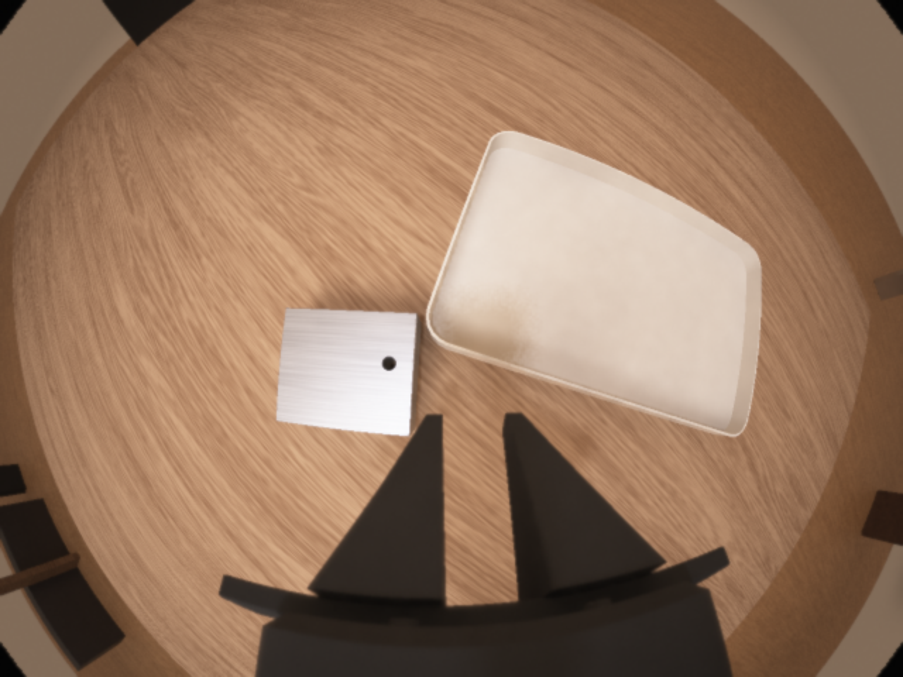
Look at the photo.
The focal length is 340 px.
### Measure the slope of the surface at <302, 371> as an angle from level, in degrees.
0

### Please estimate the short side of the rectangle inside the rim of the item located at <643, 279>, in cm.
16.1

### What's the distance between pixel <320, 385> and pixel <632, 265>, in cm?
22.2

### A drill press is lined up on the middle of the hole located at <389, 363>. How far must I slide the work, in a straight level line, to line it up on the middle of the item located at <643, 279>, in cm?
16.9

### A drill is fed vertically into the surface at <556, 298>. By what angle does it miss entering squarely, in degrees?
0

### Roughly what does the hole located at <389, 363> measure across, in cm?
0.8

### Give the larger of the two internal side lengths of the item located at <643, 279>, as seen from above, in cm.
25.1

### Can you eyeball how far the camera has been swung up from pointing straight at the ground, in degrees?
8

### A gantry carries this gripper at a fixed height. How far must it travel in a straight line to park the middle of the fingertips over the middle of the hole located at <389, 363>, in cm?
4.6

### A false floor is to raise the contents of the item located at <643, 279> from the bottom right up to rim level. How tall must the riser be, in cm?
1.9

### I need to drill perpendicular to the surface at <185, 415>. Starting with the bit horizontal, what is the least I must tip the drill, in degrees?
90

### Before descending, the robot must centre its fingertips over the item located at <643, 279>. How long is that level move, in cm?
14.4

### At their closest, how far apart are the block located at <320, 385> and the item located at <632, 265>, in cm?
0.4

